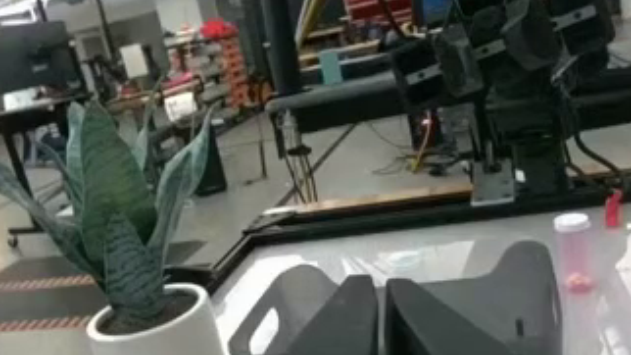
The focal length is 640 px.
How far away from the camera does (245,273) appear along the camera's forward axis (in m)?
0.595

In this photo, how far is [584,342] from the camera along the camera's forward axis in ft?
1.273

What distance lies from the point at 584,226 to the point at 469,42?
0.578 ft

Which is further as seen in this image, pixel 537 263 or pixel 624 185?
pixel 624 185

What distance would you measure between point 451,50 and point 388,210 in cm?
19.8

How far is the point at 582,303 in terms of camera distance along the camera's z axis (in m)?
0.427

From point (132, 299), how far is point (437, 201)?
32.5cm

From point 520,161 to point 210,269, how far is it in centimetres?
29.9

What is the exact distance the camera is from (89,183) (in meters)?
0.427

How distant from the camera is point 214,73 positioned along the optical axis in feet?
12.917

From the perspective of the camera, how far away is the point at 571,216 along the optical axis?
0.523 metres

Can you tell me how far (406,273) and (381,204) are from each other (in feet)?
0.475

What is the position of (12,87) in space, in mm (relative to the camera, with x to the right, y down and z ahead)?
(-1762, -523, 3709)

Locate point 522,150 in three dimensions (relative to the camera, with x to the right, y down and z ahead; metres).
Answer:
(0.183, -0.024, 0.560)

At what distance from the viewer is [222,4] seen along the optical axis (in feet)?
13.785

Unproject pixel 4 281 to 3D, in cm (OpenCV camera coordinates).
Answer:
(-144.2, 48.3, 293.9)

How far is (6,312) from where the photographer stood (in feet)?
8.533

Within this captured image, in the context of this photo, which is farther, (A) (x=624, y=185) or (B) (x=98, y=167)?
(A) (x=624, y=185)

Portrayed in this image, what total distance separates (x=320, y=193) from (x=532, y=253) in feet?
1.158

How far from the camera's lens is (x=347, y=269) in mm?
554
